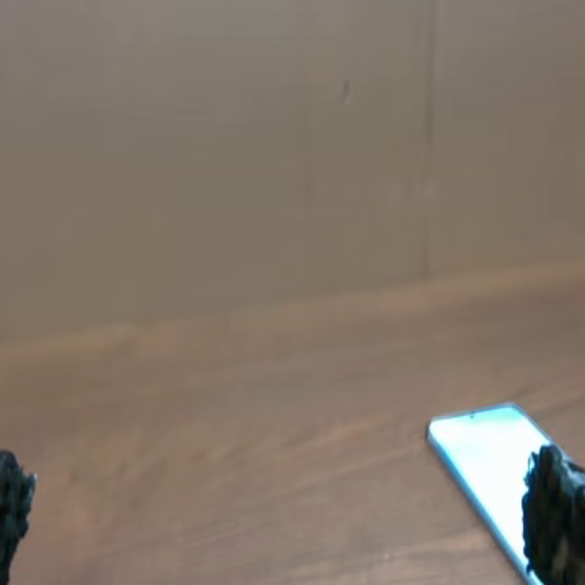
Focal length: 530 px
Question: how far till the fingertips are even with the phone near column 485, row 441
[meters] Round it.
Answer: About 0.22 m

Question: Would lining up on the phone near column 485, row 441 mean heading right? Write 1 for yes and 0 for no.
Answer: 1

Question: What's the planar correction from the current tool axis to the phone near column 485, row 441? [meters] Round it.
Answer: Right by 0.14 m, down by 0.19 m

